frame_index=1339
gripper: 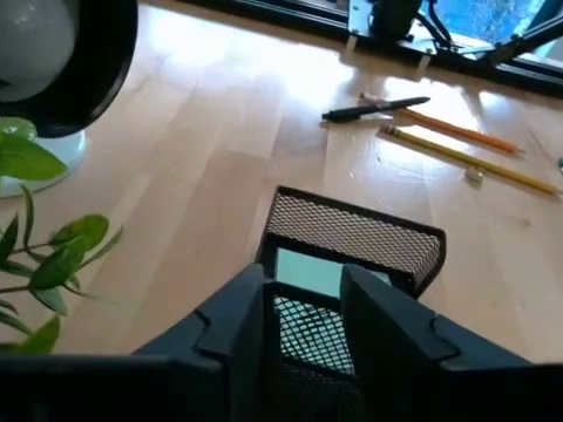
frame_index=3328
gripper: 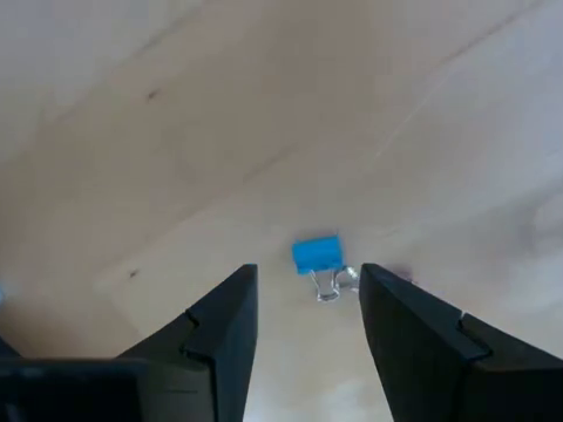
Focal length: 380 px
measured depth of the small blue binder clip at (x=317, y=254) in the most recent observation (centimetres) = 13.0
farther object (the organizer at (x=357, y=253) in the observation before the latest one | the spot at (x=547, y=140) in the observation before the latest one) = spot at (x=547, y=140) in the observation before the latest one
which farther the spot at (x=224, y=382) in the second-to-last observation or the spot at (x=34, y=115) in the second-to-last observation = spot at (x=34, y=115) in the second-to-last observation
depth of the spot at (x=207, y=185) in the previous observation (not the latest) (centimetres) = 29.6
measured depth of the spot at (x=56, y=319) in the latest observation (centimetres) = 15.4
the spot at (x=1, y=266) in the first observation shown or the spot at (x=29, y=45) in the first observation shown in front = spot at (x=1, y=266) in the first observation shown
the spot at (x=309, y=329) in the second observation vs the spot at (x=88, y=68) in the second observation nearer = spot at (x=88, y=68) in the second observation
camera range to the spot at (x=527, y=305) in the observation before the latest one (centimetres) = 27.7
